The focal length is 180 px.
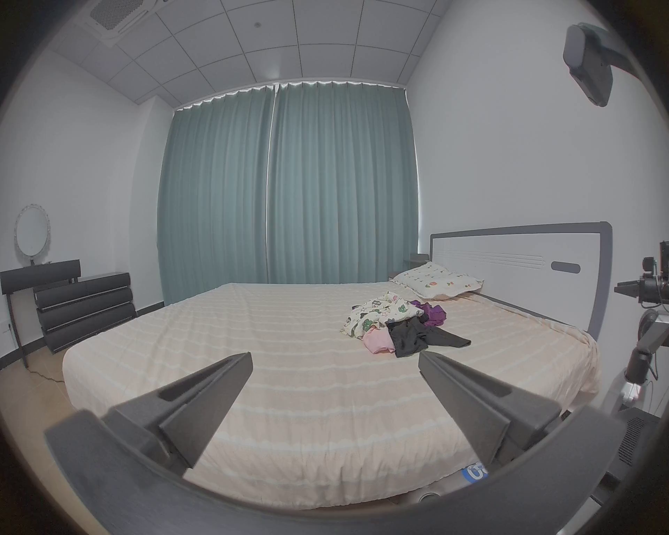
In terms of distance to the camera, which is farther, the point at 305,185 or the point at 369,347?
the point at 305,185

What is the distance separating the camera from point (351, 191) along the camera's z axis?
186.7 centimetres

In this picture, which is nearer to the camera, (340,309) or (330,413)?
(330,413)

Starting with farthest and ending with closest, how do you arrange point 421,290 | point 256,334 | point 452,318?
1. point 421,290
2. point 452,318
3. point 256,334

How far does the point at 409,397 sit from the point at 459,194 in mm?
1480

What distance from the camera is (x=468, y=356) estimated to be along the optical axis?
0.446 meters

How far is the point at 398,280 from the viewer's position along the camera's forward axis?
1.556m

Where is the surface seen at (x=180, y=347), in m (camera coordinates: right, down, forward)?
(-0.525, 0.277, 0.471)

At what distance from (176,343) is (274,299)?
0.671 m

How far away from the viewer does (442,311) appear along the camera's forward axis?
725 mm

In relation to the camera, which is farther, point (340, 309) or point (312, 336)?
point (340, 309)

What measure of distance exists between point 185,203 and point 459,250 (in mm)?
2944

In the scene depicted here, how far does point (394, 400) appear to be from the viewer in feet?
1.080

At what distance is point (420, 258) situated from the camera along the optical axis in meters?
1.801

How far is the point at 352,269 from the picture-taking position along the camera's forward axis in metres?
1.971

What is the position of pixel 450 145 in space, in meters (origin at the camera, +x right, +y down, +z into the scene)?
(1.004, -1.037, 1.184)

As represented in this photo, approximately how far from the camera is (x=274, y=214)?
1867 mm

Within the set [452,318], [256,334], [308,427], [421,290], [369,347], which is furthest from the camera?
[421,290]

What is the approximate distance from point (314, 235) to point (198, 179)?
1.630 metres

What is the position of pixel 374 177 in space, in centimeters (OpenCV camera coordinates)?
(45.9, -100.5, 185.8)

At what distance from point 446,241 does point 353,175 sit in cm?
118.1

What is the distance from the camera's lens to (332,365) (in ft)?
1.554

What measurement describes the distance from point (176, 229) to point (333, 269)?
206.5cm
